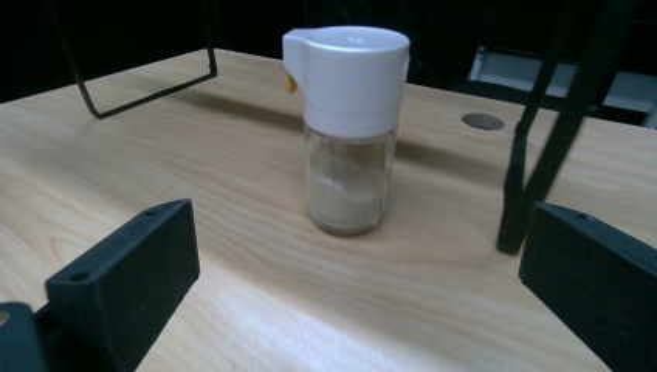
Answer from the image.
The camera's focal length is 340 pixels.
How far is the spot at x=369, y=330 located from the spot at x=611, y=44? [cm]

18.2

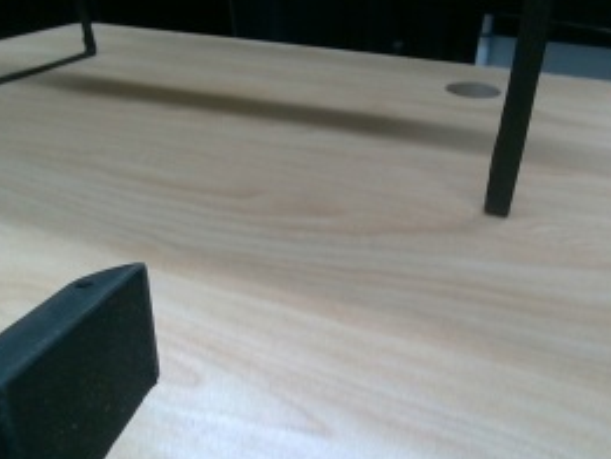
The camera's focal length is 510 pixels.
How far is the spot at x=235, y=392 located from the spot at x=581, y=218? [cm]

20.6

